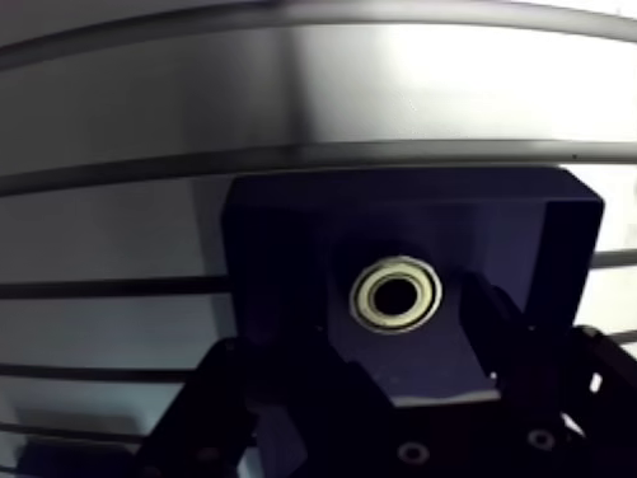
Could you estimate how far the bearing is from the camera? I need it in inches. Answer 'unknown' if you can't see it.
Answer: approx. 7.1 in
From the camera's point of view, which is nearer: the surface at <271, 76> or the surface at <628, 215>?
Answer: the surface at <271, 76>
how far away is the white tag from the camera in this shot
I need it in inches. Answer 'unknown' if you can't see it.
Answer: unknown
